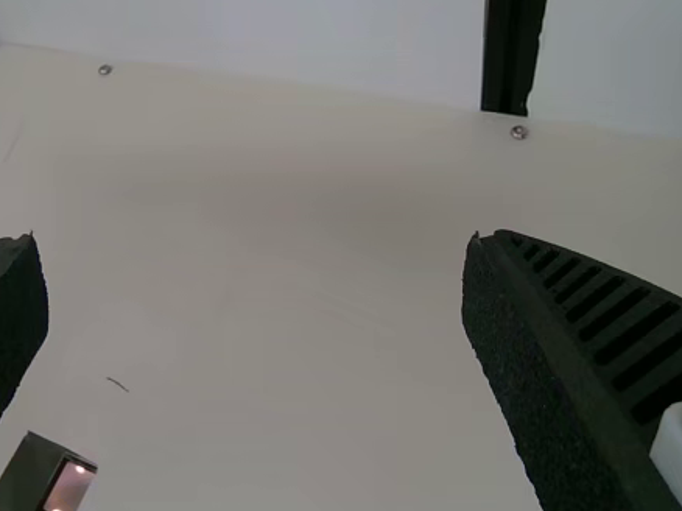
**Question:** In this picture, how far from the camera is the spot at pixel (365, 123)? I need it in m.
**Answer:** That's 0.553 m.

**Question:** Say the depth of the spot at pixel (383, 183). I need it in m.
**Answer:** Depth: 0.520 m.

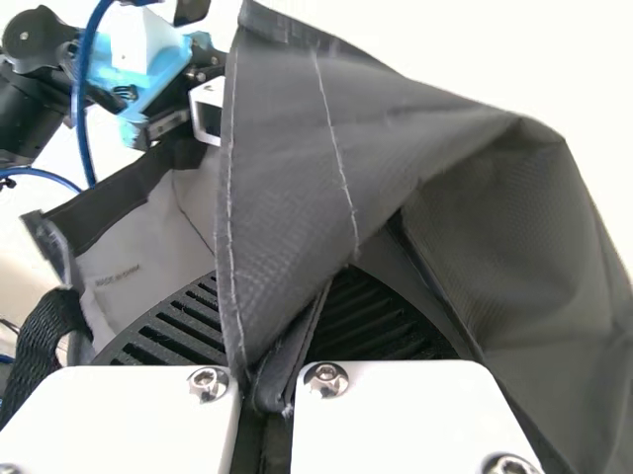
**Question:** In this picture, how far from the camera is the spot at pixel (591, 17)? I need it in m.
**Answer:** That's 0.347 m.

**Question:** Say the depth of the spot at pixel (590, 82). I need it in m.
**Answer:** Depth: 0.393 m.

